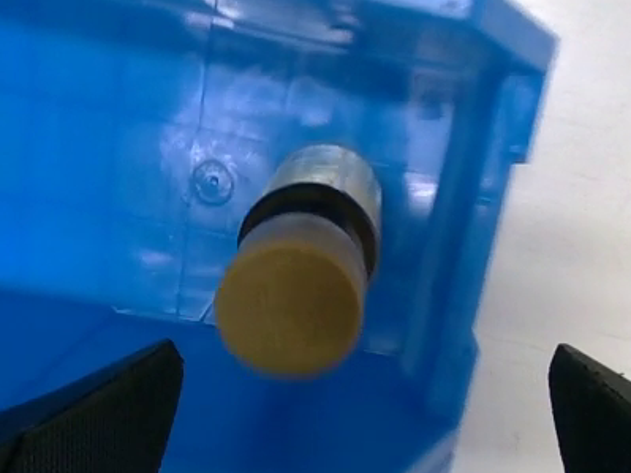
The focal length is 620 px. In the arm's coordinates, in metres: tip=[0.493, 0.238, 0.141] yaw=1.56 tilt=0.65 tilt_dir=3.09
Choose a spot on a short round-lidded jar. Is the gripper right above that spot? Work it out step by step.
Short round-lidded jar: pixel (288, 302)
Spot straight below the gripper: (366, 257)
Error right in the picture: about -0.013 m
Error up in the picture: about 0.022 m (as if seen from straight overhead; perspective puts the point's pixel below the landing spot)
Picture right, in the arm's axes = (cos(yaw), sin(yaw)) = (cos(1.56), sin(1.56)) = (0.011, 1.000)
Picture up, in the arm's axes = (-sin(yaw), cos(yaw)) = (-1.000, 0.011)
Move = error right * picture right + error up * picture up = -0.013 * (0.011, 1.000) + 0.022 * (-1.000, 0.011) = (-0.022, -0.013) m
New position = tip + move = (0.493, 0.238) + (-0.022, -0.013) = (0.471, 0.225) m
Length of the move = sqrt((-0.022)^2 + (-0.013)^2) = 0.026 m
Lined up (within 0.02 m)? 0.026 >= 0.02, so no
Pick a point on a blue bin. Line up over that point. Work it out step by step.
Blue bin: pixel (89, 49)
Spot straight below the gripper: (366, 257)
Error right in the picture: about -0.109 m
Error up in the picture: about 0.084 m
Picture right, in the arm's axes = (cos(yaw), sin(yaw)) = (cos(1.56), sin(1.56)) = (0.011, 1.000)
Picture up, in the arm's axes = (-sin(yaw), cos(yaw)) = (-1.000, 0.011)
Move = error right * picture right + error up * picture up = -0.109 * (0.011, 1.000) + 0.084 * (-1.000, 0.011) = (-0.085, -0.108) m
New position = tip + move = (0.493, 0.238) + (-0.085, -0.108) = (0.408, 0.130) m
Length of the move = sqrt((-0.085)^2 + (-0.108)^2) = 0.137 m
Lined up before moving (within 0.02 m)? 0.137 >= 0.02, so no
